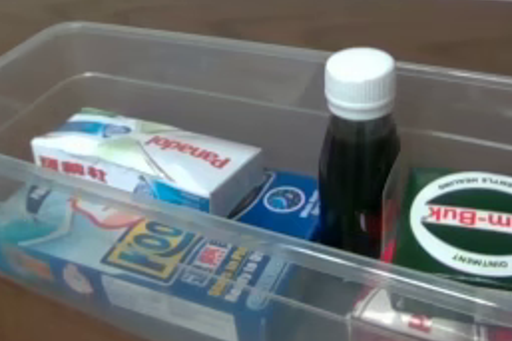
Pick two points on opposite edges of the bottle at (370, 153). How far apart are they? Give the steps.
Actual size ~ 3.3 cm
Opposite edges: (324, 150), (398, 155)
Size in the image = sqrt((398 - 324)**2 + (155 - 150)**2) = 74 px
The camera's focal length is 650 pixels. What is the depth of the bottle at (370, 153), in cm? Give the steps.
Depth = focal length * actual size / size in the image = 650 * 3.3 / 74 = 29.0 cm
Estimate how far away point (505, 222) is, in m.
0.25
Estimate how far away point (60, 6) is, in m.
0.69
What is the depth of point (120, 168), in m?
0.33
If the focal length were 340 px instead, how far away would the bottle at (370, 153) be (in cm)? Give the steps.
Depth = focal length * actual size / size in the image = 340 * 3.3 / 74 = 15.2 cm
